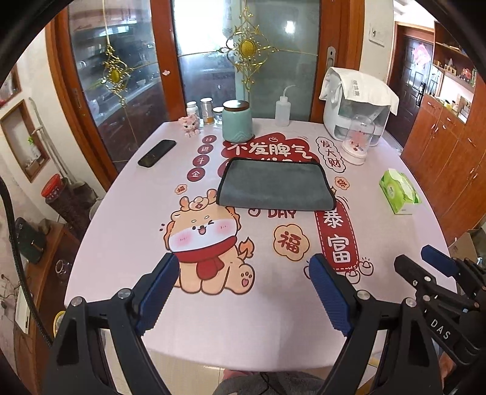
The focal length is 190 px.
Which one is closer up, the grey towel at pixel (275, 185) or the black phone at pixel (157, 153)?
The grey towel is closer.

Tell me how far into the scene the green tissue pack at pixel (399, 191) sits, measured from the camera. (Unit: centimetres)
39.9 cm or so.

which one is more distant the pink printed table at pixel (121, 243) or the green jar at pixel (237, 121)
The green jar.

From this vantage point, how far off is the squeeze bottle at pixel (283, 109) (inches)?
It's about 26.5 in away.

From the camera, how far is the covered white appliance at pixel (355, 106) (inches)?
Somewhere near 21.4 in.

